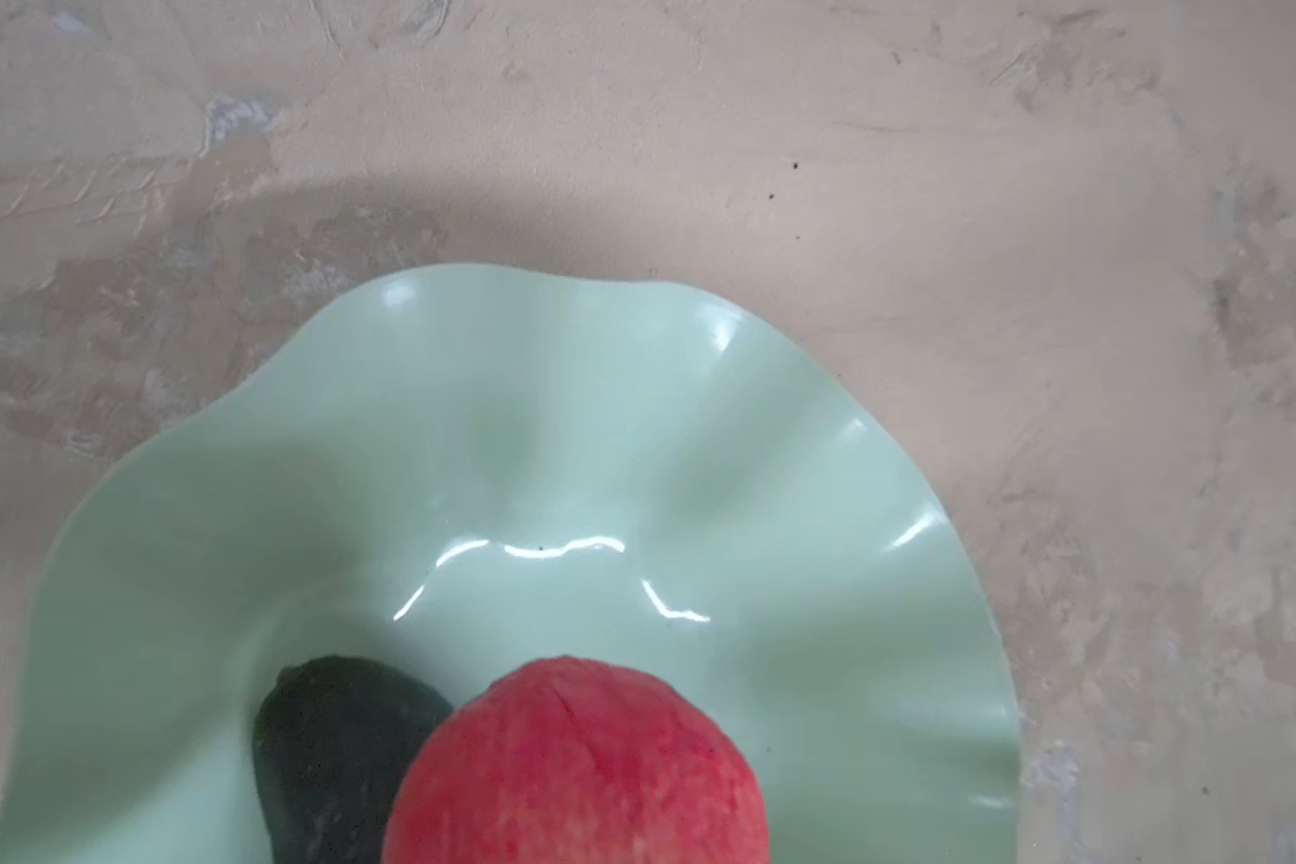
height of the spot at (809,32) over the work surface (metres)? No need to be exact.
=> 0.00
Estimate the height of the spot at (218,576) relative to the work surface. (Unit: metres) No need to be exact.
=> 0.03
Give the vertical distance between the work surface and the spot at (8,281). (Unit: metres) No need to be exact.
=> 0.00
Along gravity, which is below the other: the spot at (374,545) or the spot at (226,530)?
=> spot at (374,545)
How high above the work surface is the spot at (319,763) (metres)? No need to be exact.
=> 0.04
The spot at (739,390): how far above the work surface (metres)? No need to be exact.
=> 0.06
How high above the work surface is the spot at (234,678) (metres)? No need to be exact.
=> 0.02
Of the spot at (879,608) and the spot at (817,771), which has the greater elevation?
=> spot at (879,608)
